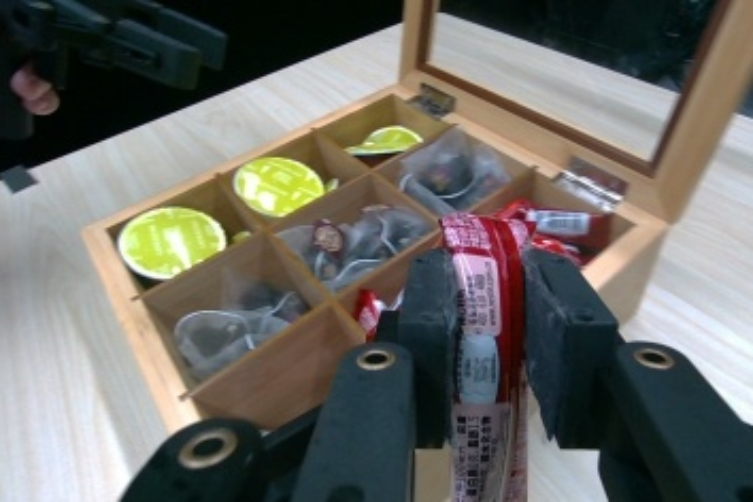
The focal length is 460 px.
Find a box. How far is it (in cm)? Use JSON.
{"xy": [573, 164], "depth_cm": 26.2}
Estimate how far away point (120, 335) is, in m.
0.301
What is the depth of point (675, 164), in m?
0.221
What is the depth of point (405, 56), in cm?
34.1
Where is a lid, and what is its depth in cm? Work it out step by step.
Pixel: (173, 237)
Edges: (125, 262), (209, 217)
Size in pixels = √((209 − 125)² + (262 − 217)²) = 95 px
Real size ≈ 5.1 cm
Depth = focal length × real size / size in pixels = 460 × 5.1 / 95 = 24.7 cm
